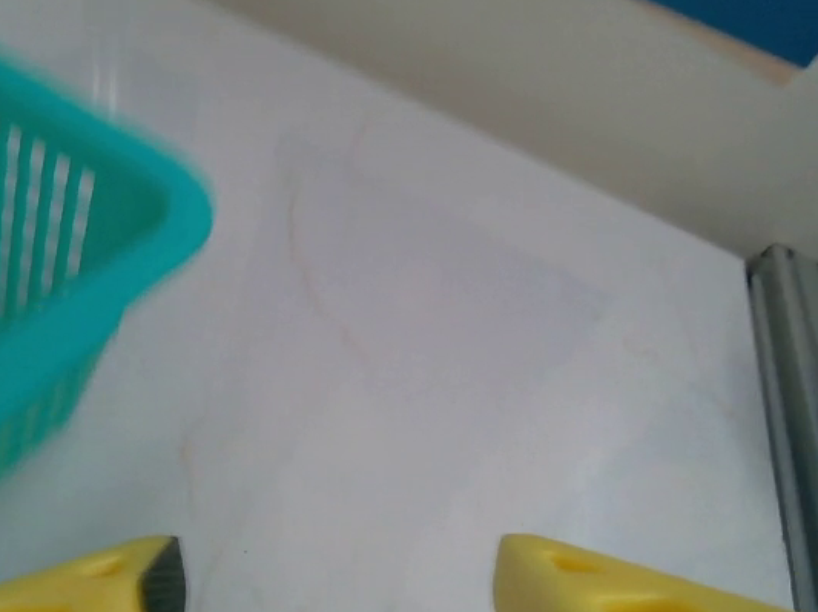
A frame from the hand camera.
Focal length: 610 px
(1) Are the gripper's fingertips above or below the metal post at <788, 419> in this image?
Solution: below
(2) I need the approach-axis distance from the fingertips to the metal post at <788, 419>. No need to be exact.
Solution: roughly 24cm
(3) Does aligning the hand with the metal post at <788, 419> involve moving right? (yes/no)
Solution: yes
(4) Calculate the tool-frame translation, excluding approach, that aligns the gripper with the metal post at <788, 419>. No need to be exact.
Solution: 28cm right, then 13cm down
